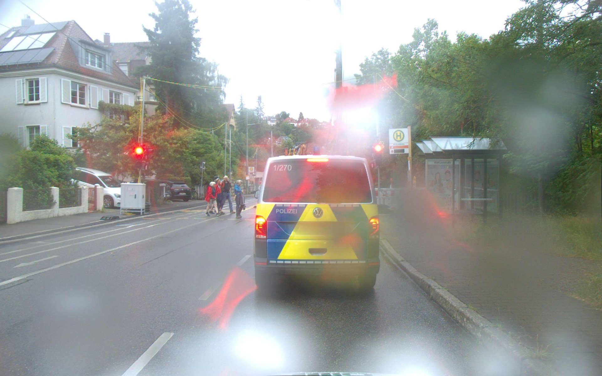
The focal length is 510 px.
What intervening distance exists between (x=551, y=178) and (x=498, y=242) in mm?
7835

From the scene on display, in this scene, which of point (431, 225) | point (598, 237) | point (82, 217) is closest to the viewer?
point (598, 237)

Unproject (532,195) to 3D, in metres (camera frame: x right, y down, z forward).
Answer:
(9.18, 0.41, 20.49)

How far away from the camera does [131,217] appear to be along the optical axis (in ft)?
67.7

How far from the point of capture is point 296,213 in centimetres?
697

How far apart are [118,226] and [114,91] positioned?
964 inches

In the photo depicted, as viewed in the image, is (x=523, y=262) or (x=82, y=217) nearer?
(x=523, y=262)

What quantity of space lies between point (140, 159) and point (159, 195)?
8208 millimetres

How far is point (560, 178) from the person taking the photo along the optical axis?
17706mm

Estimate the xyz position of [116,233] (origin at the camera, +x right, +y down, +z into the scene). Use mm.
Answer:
(-5625, 1367, 15024)

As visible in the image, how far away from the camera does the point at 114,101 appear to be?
129 feet

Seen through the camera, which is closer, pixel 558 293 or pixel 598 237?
pixel 558 293

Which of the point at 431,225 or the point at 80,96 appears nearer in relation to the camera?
the point at 431,225

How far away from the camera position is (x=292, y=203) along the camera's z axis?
699 centimetres

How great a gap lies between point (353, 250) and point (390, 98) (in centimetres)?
2720

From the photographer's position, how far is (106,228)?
17194 millimetres

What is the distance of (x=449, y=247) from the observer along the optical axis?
1160 cm

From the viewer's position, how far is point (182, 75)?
44.9m

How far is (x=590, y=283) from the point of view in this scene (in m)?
6.24

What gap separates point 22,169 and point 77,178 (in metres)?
3.72

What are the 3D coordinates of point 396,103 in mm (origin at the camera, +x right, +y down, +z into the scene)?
(6113, -5239, 34056)

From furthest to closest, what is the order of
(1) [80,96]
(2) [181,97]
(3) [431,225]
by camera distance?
1. (2) [181,97]
2. (1) [80,96]
3. (3) [431,225]

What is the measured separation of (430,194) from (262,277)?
13253 millimetres
